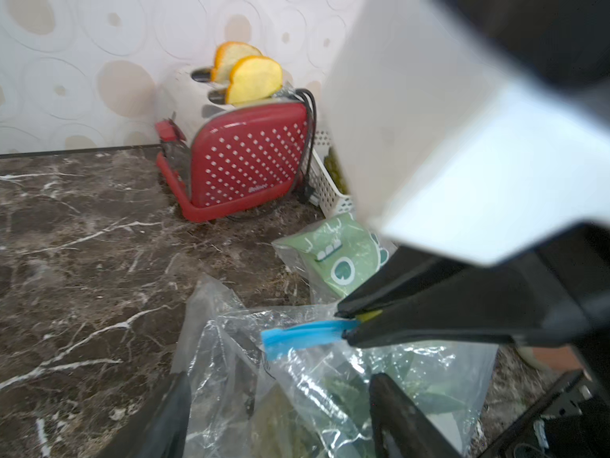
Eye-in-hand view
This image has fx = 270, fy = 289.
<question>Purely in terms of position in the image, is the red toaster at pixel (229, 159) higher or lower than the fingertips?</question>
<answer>Higher</answer>
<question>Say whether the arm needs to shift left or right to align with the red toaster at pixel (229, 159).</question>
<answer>left</answer>
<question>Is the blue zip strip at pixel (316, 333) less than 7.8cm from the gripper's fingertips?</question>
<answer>Yes</answer>
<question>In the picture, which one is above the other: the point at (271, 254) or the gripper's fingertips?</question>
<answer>The point at (271, 254)</answer>
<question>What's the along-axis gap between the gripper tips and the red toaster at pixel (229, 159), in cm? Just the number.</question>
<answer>37</answer>
